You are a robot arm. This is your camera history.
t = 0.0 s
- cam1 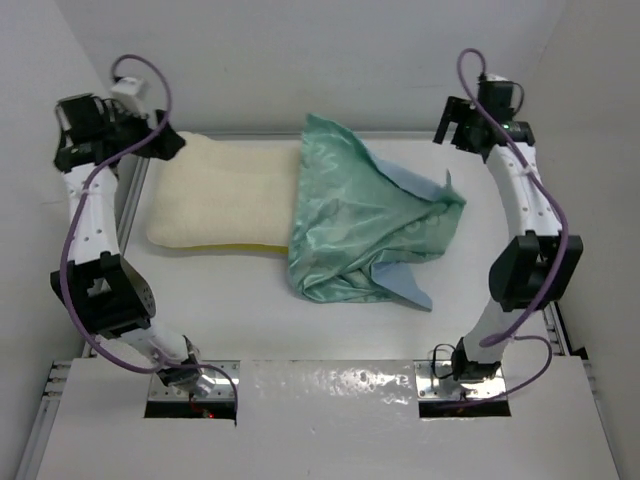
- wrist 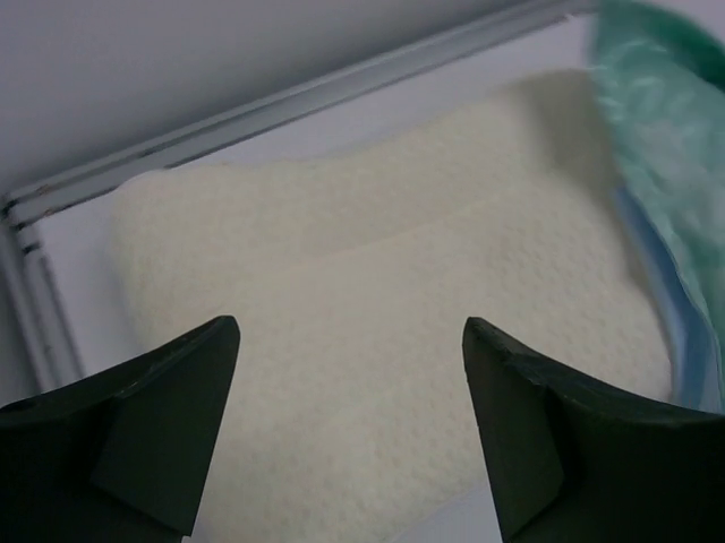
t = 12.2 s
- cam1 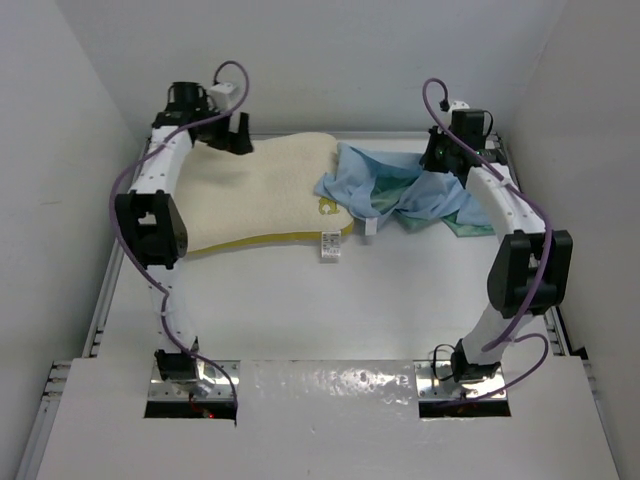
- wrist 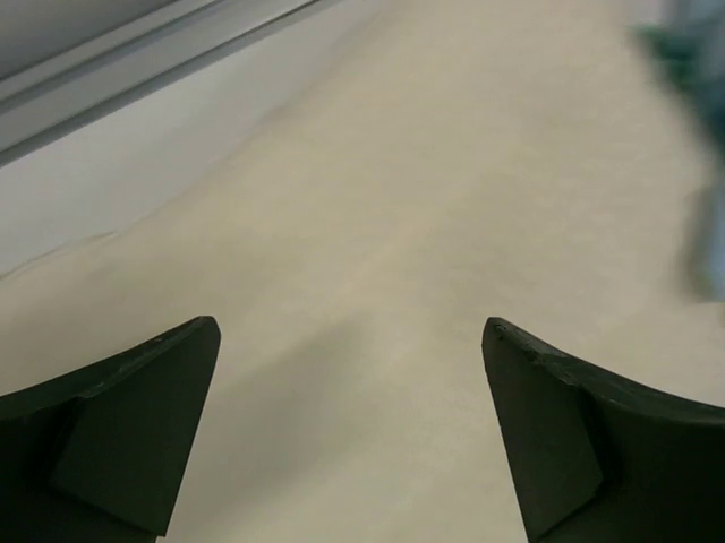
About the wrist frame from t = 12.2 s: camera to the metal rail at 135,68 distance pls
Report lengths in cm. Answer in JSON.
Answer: {"result_cm": 30.1}
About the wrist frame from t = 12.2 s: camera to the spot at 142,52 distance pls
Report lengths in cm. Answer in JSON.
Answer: {"result_cm": 30.2}
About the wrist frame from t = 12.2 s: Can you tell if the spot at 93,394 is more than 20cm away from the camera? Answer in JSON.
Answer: {"result": false}
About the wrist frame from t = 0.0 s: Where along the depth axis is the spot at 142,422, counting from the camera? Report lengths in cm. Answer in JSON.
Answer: {"result_cm": 8.8}
